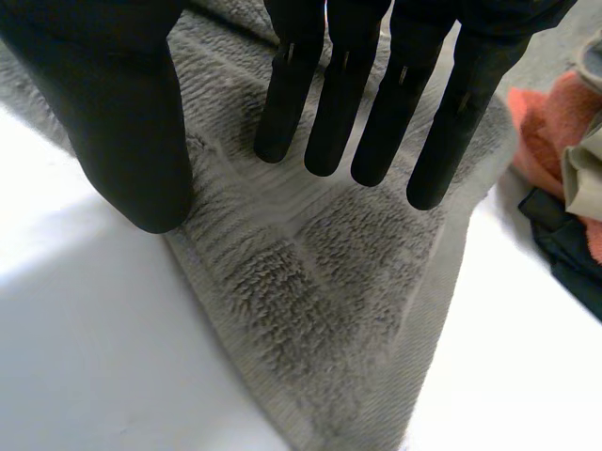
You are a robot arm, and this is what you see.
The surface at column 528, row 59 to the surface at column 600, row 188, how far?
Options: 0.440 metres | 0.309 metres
0.440 metres
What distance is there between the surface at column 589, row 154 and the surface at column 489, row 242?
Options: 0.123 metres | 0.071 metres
0.071 metres
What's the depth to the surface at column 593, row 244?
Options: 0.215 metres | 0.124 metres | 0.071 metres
0.215 metres
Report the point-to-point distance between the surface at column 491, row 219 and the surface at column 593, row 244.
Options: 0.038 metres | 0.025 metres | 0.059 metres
0.059 metres
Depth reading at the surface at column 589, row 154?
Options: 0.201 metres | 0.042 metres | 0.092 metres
0.201 metres
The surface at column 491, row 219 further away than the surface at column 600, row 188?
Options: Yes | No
Yes
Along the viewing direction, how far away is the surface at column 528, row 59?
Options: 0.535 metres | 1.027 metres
0.535 metres
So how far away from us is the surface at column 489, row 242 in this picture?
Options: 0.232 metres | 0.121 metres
0.232 metres
